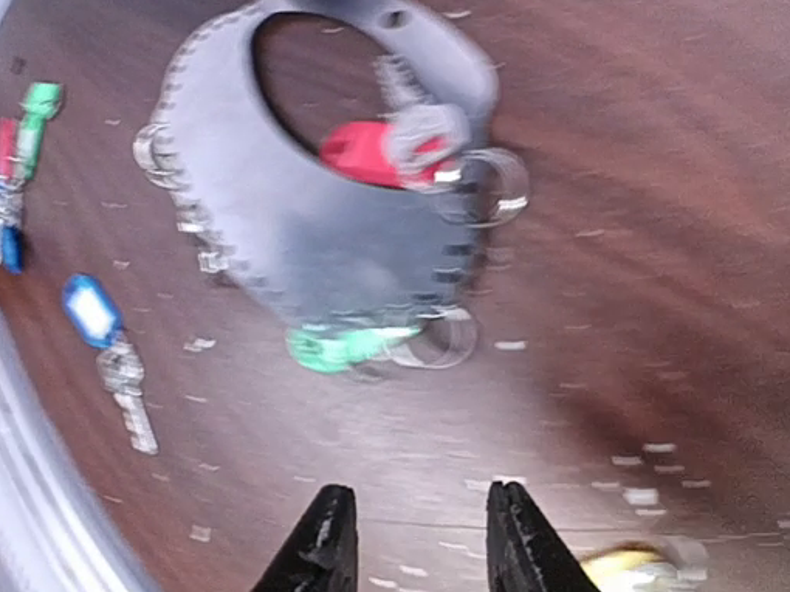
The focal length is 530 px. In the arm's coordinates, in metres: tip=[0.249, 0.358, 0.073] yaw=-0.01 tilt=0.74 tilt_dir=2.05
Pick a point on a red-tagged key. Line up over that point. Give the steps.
Red-tagged key: at (5, 166)
Where the gripper would land: (501, 446)
Error right in the picture ≈ -0.335 m
Error up in the picture ≈ 0.145 m
Picture right, in the arm's axes = (cos(yaw), sin(yaw)) = (cos(-0.01), sin(-0.01)) = (1.000, -0.010)
Picture up, in the arm's axes = (-sin(yaw), cos(yaw)) = (0.010, 1.000)
Move = error right × picture right + error up × picture up = -0.335 × (1.000, -0.010) + 0.145 × (0.010, 1.000) = (-0.334, 0.148) m
Target = tip + move = (0.249, 0.358) + (-0.334, 0.148) = (-0.085, 0.506) m
Length of the move = √((-0.334)² + 0.148²) = 0.365 m
Lined up to begin with (within 0.02 m)? 0.365 ≥ 0.02, so no
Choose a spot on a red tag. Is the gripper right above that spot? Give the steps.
Red tag: at (352, 152)
Where the gripper would land: (501, 446)
Error right in the picture ≈ -0.049 m
Error up in the picture ≈ 0.100 m
Picture right, in the arm's axes = (cos(yaw), sin(yaw)) = (cos(-0.01), sin(-0.01)) = (1.000, -0.010)
Picture up, in the arm's axes = (-sin(yaw), cos(yaw)) = (0.010, 1.000)
Move = error right × picture right + error up × picture up = -0.049 × (1.000, -0.010) + 0.100 × (0.010, 1.000) = (-0.048, 0.100) m
Target = tip + move = (0.249, 0.358) + (-0.048, 0.100) = (0.201, 0.458) m
Length of the move = √((-0.048)² + 0.100²) = 0.111 m
Lined up (within 0.02 m)? 0.111 ≥ 0.02, so no
